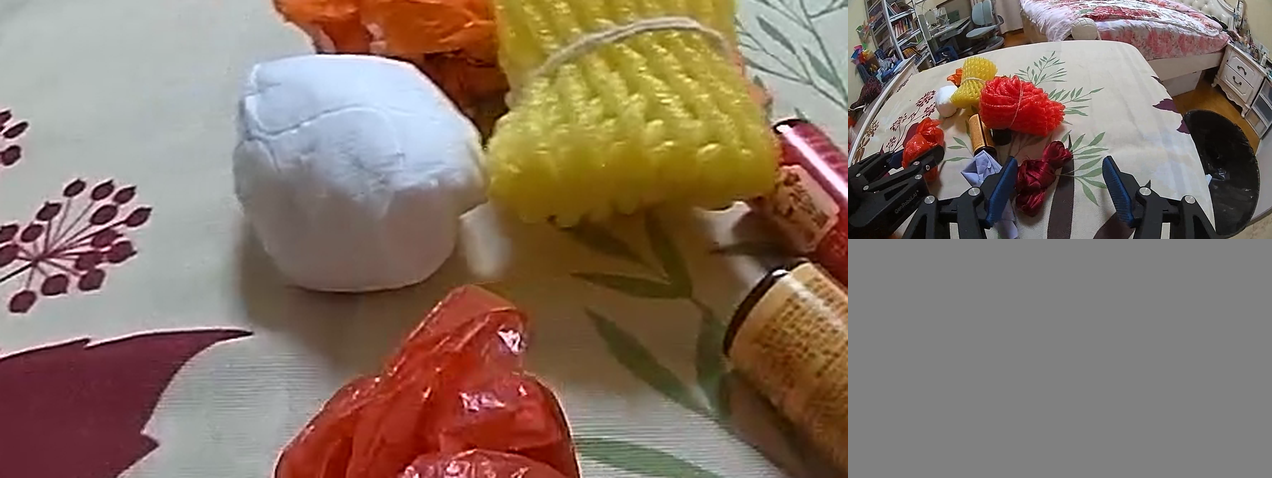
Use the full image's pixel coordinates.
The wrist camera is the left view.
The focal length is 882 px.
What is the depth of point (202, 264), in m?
0.18
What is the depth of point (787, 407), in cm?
13.9
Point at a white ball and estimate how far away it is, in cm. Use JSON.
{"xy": [352, 193], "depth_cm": 14.7}
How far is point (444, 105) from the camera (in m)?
0.16
